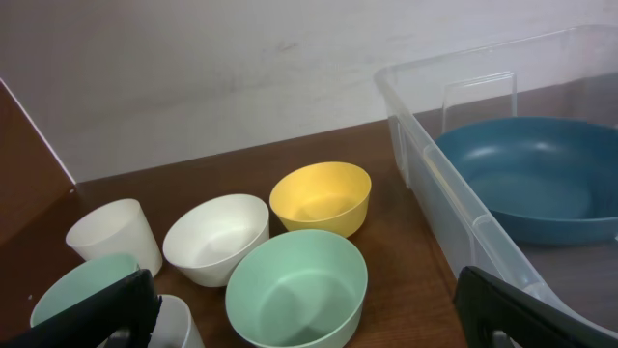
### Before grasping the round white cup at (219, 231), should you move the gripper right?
no

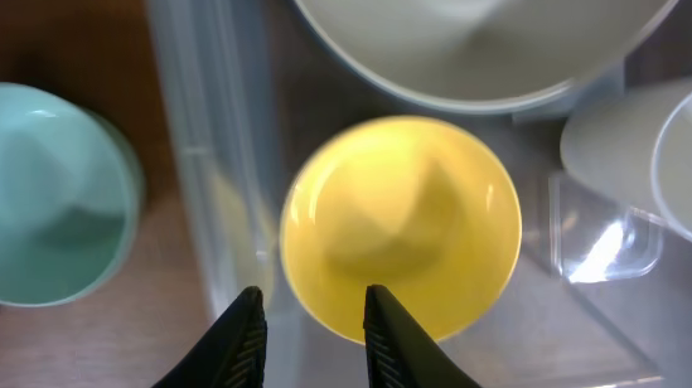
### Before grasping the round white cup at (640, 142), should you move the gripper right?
yes

